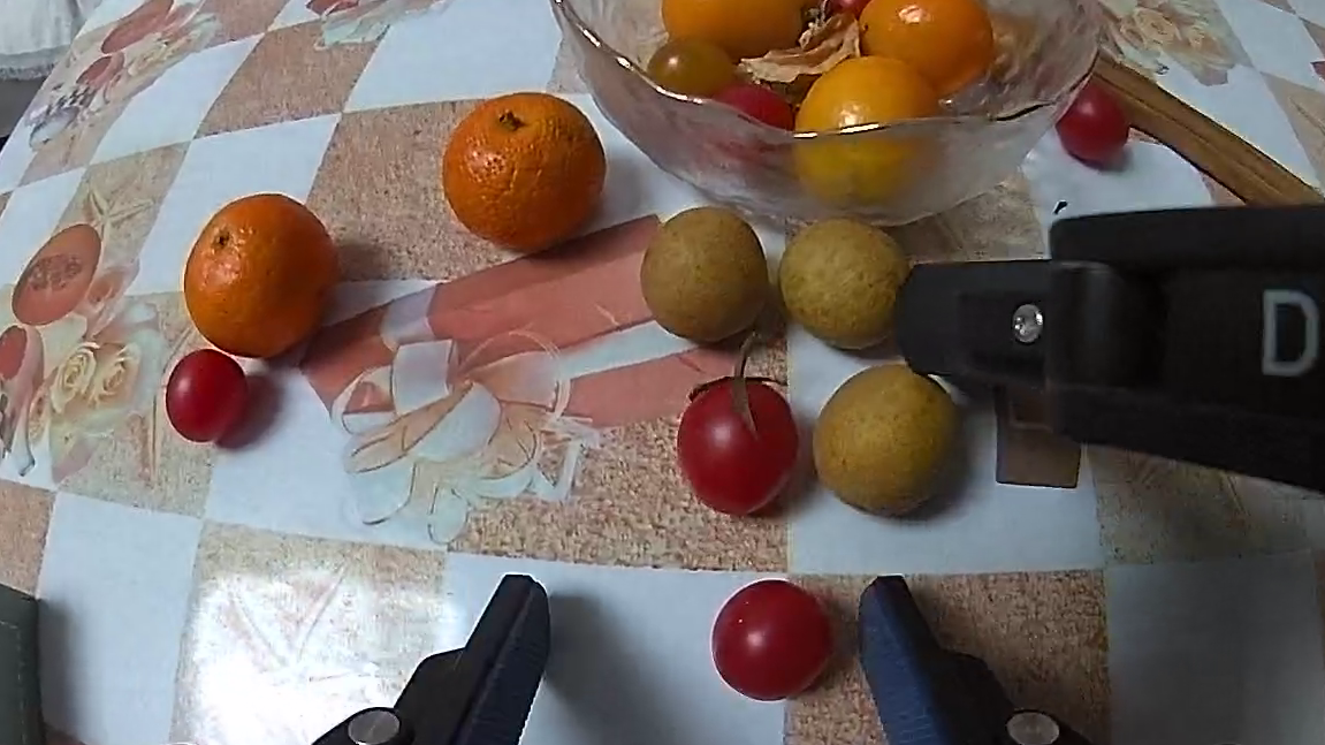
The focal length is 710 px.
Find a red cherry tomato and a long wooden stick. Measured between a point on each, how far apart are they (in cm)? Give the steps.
Red cherry tomato: pixel (773, 636), depth ≈ 10.7 cm
Long wooden stick: pixel (1220, 152), depth ≈ 16.3 cm
Gap in the image plane ≈ 18.6 cm
Depth gap = 16.3 − 10.7 = 5.6 cm
Total distance = √(gap in the image plane² + depth gap²) = √(18.6² + 5.6²) = 19.4 cm
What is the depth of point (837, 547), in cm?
13.0
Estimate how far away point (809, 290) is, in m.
0.132
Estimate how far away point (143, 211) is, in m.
0.177
